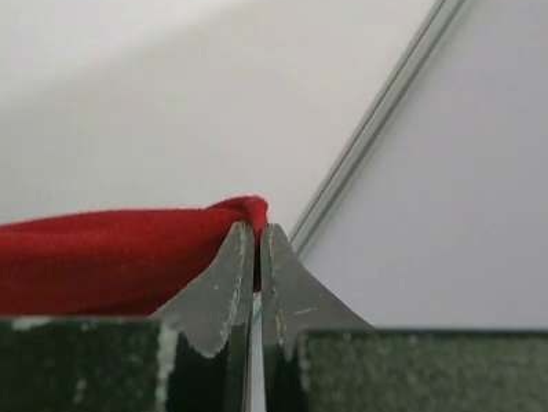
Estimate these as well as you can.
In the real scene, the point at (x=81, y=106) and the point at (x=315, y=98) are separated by 333 millimetres, point to point.
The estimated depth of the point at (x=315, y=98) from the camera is 792 millimetres.
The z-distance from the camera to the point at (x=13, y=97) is 706 millimetres.
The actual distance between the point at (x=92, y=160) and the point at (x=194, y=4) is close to 269 millimetres.
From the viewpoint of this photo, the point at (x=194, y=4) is 684 millimetres away.
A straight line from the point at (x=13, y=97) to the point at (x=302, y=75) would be 398 millimetres long.
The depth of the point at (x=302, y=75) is 767 millimetres.
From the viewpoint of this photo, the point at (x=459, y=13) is 806 millimetres away.
